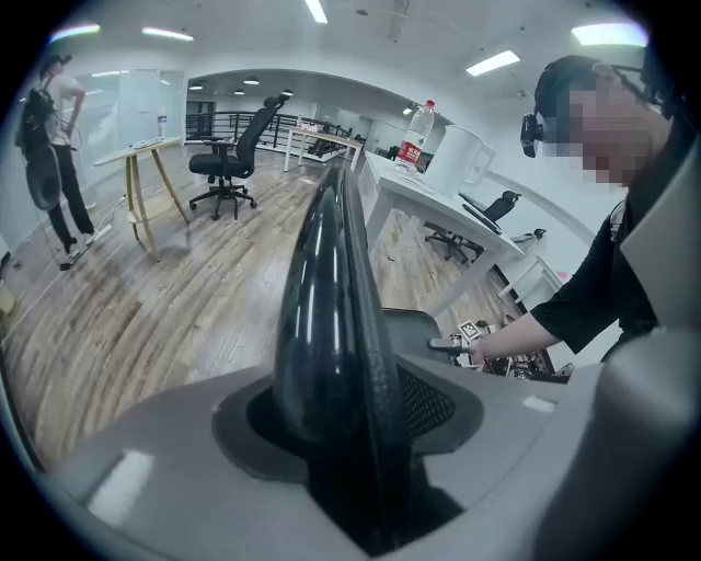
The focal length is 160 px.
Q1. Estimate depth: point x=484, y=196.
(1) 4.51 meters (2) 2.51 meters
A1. (2)

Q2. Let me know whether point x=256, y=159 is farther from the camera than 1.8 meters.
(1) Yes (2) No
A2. (1)

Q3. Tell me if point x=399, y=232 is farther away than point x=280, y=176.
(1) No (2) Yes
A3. (1)

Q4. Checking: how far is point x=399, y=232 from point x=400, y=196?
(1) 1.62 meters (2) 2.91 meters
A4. (1)

